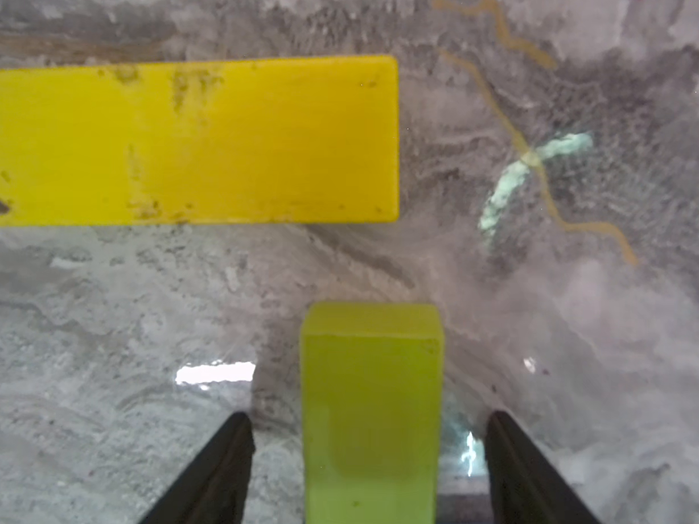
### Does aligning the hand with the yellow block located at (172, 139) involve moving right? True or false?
false

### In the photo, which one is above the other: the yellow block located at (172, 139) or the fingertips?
the yellow block located at (172, 139)

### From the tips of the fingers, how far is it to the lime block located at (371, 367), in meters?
about 0.027 m

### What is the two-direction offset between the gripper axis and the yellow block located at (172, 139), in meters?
0.037 m left, 0.068 m up

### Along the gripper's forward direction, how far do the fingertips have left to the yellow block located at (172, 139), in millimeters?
about 8 mm

